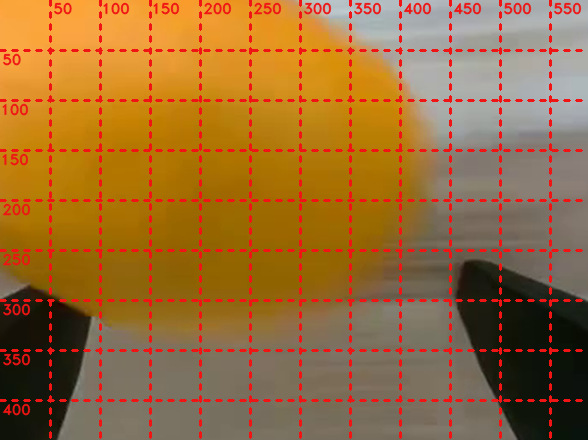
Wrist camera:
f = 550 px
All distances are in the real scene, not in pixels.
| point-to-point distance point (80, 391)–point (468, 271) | 9.0 cm |
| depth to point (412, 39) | 11.8 cm |
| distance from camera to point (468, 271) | 11.0 cm |
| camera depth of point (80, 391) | 12.6 cm |
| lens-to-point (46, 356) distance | 8.3 cm |
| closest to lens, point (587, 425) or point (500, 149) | Point (587, 425) |
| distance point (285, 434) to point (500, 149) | 7.8 cm |
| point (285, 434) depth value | 12.7 cm |
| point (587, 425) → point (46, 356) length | 7.8 cm |
